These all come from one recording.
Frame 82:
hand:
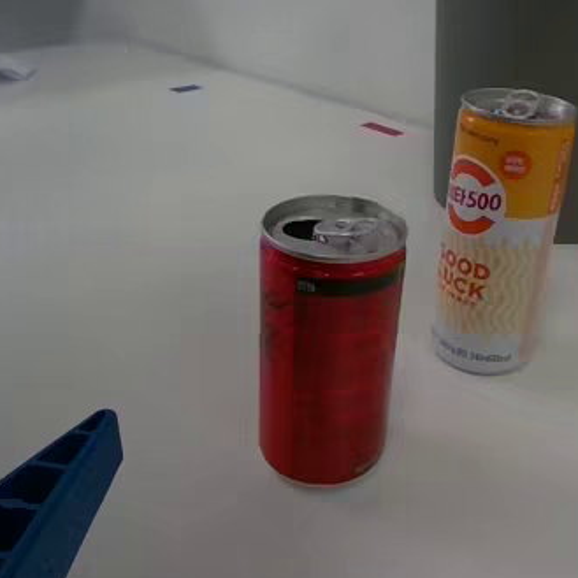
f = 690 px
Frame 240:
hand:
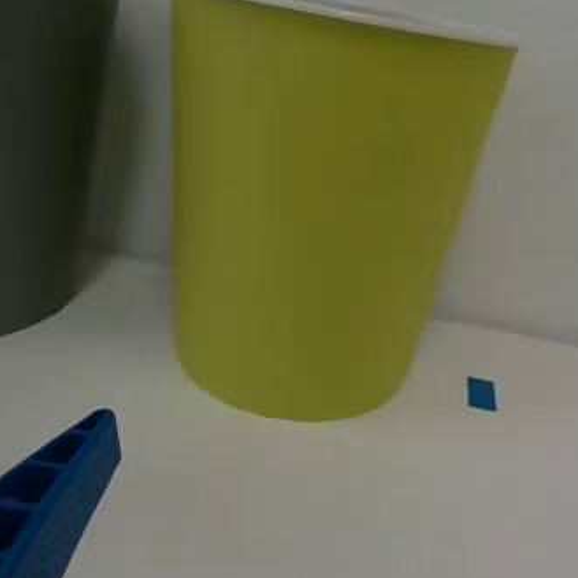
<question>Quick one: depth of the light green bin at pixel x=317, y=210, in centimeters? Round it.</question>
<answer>about 35 centimeters</answer>
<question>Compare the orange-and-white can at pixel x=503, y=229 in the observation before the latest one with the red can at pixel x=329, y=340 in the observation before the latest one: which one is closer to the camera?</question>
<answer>the red can</answer>
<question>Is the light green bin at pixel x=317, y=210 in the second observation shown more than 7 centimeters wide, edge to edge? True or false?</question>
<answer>true</answer>
